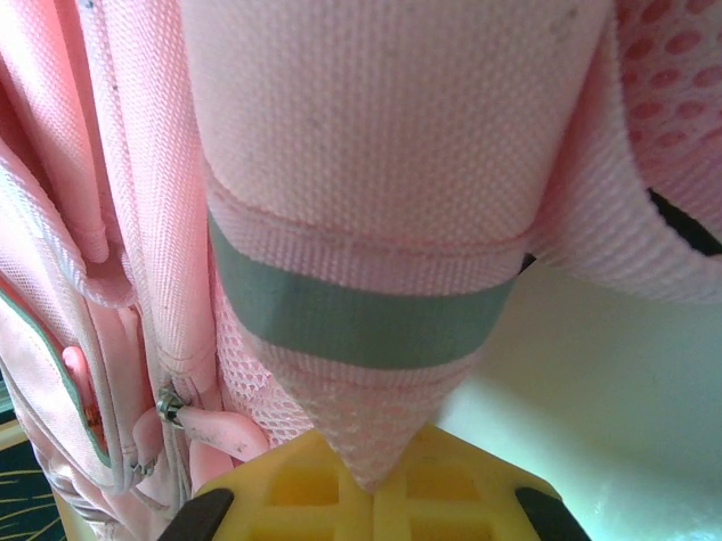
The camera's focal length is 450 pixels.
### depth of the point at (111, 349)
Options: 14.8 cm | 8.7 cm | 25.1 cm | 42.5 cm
14.8 cm

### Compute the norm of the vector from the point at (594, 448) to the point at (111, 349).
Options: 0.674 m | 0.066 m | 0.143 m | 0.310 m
0.143 m

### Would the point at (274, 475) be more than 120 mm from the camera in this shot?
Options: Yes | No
No

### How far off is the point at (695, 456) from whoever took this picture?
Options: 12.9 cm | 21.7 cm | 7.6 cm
7.6 cm

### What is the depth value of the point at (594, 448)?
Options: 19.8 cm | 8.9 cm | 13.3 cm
8.9 cm

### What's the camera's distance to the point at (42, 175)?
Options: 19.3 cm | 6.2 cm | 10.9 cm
10.9 cm

